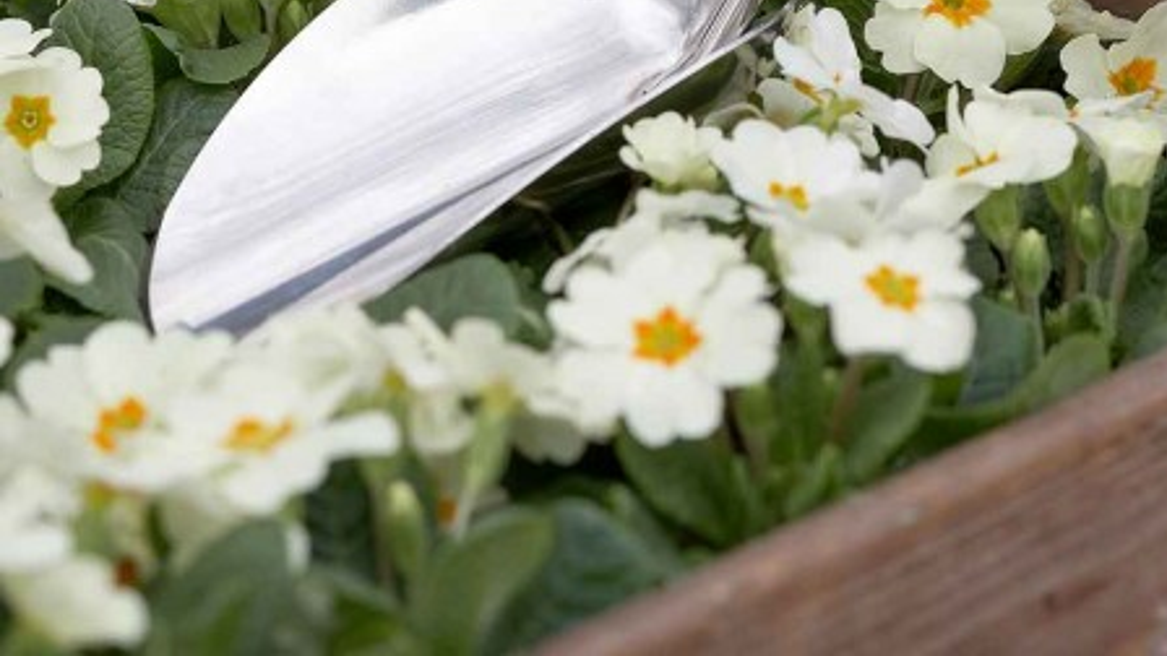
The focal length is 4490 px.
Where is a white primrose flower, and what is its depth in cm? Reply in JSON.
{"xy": [269, 436], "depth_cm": 74.2}
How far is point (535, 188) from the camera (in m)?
0.852
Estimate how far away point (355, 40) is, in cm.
89.7
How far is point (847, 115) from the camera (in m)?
0.856
